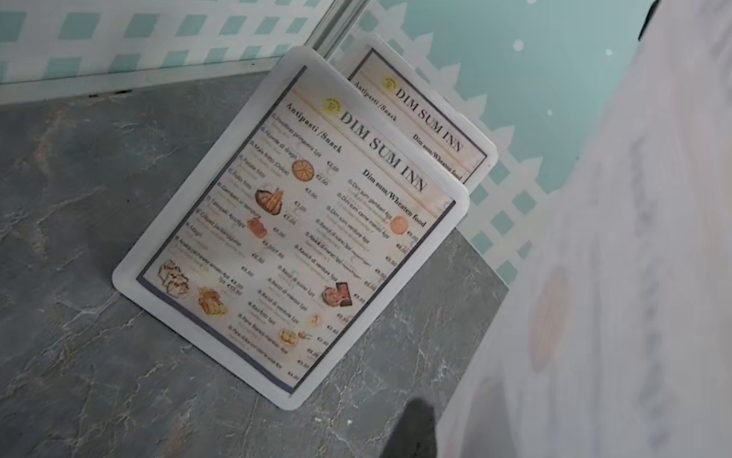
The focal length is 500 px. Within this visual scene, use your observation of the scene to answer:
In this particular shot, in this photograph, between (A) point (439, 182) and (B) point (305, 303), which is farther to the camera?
(B) point (305, 303)

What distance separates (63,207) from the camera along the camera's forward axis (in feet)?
1.48

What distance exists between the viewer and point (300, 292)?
1.368ft

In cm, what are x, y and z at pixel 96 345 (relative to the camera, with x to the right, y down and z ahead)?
(-17.3, 6.8, 40.8)

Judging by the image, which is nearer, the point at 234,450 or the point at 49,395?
the point at 49,395

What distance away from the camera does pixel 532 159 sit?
0.71m

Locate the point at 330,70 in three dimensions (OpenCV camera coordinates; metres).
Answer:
(-0.023, -0.106, 0.359)

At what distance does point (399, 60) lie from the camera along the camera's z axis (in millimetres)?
446

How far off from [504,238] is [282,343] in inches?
17.68

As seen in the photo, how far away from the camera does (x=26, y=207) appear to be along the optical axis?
434mm

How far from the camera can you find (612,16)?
23.09 inches

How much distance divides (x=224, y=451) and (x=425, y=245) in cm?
19.3

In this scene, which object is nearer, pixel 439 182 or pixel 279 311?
pixel 439 182

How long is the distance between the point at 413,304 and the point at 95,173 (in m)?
0.33

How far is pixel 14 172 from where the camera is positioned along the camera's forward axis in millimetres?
444

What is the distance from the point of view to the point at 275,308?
0.42 metres

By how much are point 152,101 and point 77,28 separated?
0.281 feet

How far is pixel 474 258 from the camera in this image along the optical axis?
2.457 feet

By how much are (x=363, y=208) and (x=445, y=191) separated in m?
0.06

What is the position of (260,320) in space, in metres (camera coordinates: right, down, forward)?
(-0.074, 0.062, 0.429)

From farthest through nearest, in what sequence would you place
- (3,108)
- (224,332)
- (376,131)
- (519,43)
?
(519,43) > (3,108) > (224,332) > (376,131)

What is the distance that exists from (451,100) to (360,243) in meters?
0.42

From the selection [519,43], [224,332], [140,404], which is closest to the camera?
[140,404]
